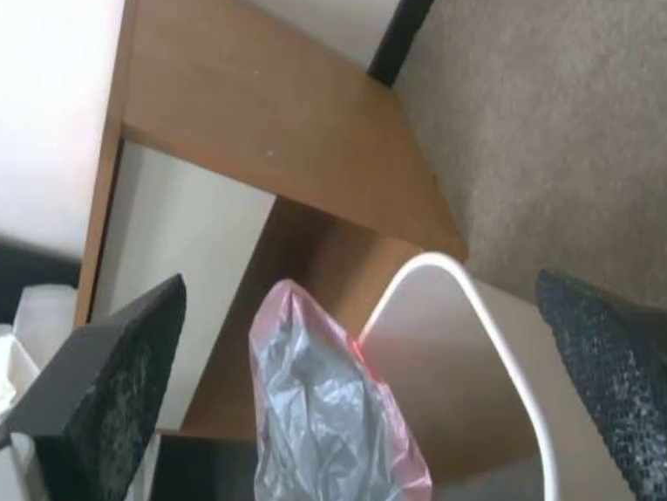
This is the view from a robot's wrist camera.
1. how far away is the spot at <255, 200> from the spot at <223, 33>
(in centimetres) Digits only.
21.4
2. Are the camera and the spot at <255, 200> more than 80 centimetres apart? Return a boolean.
False
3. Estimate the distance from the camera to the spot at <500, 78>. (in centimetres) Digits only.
58.8
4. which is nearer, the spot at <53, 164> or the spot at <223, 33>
spot at <223, 33>
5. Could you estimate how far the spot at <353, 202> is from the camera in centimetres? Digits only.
49.8
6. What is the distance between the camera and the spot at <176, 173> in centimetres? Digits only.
40.1
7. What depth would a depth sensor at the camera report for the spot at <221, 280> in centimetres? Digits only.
48.7
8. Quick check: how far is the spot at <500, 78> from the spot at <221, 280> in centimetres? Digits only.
42.2
